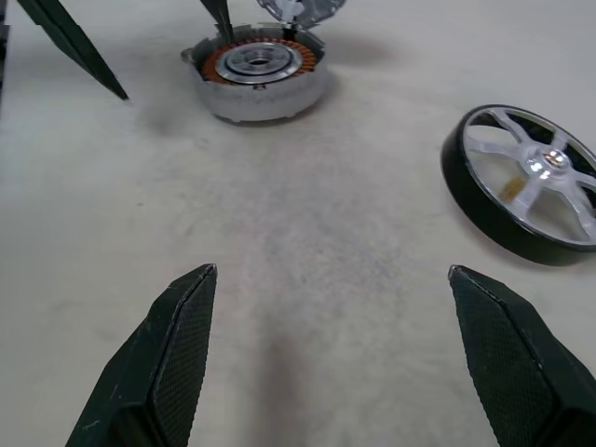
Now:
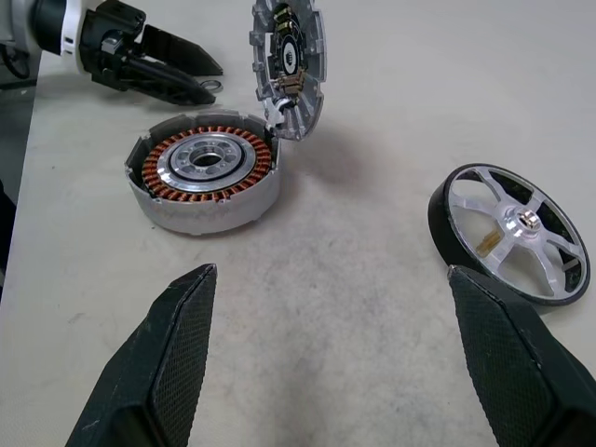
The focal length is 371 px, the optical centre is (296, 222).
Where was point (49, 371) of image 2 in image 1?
[36, 364]
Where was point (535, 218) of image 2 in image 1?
[563, 157]
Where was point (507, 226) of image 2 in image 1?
[532, 168]
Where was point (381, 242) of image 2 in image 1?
[390, 200]
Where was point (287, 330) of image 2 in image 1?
[294, 300]
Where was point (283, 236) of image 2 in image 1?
[283, 201]
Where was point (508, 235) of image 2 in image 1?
[534, 177]
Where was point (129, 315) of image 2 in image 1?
[120, 298]
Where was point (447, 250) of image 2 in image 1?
[466, 198]
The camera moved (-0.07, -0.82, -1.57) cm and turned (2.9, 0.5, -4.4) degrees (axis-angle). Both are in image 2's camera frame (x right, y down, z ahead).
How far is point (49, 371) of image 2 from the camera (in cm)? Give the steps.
Same point in image 1: (36, 364)
Lens distortion: small
Without the rotation = (36, 364) rotated by (-2.9, -0.5, 4.4) degrees = (15, 366)
Parallax in x = 15 - 49 = -34 px
Pixels from centre = 15 - 296 = -281 px
Depth = (focal length * move right - pixels from centre * move ahead) / parallax = (371 * (-0.07) - (-281) * (-1.57)) / (-34) = (-25.97 - 441.17) / (-34) = -467.14 / (-34) = 13.7 cm
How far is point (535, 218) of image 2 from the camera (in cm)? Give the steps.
Same point in image 1: (563, 157)
Lens distortion: small
Without the rotation = (563, 157) rotated by (-2.9, -0.5, 4.4) degrees = (560, 197)
Parallax in x = 560 - 535 = 25 px
Pixels from centre = 560 - 296 = 264 px
Depth = (focal length * move right - pixels from centre * move ahead) / parallax = (371 * (-0.07) - 264 * (-1.57)) / 25 = (-25.97 - (-414.48)) / 25 = 388.51 / 25 = 15.5 cm
